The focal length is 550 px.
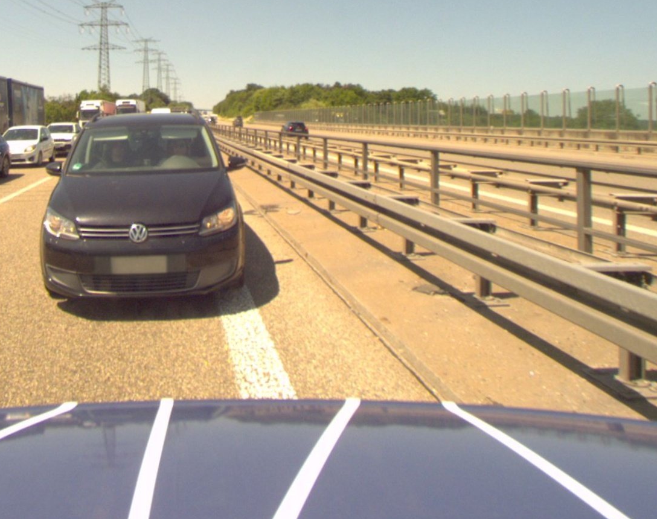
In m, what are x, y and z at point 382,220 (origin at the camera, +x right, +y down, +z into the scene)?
(0.42, -0.37, 5.45)

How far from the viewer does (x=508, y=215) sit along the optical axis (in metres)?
10.3

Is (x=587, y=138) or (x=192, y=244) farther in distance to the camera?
(x=587, y=138)

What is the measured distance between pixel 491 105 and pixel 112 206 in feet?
145

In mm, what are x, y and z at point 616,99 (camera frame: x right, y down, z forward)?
(14809, -8964, 34247)

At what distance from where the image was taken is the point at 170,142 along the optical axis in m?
5.35

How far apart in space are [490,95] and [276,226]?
132 feet

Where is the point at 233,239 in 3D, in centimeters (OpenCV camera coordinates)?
(-82, -14, 468)

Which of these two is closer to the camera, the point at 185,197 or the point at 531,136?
the point at 185,197

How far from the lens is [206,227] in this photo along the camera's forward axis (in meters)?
4.27

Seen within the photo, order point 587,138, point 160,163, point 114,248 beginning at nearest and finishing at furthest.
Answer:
point 114,248, point 160,163, point 587,138

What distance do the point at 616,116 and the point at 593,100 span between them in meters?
1.97

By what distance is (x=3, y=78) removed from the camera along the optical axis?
22.8 metres

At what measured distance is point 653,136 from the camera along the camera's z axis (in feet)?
106

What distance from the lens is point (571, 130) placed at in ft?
123

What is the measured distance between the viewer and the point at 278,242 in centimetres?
745

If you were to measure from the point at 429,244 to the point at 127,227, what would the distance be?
2265 mm

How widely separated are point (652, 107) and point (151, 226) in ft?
110

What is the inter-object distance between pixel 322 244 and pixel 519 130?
3811cm

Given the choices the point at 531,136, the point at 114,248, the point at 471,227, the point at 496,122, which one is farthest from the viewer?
the point at 496,122

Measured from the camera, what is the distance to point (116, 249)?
405 centimetres

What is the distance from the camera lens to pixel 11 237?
7272mm

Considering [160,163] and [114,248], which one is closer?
[114,248]
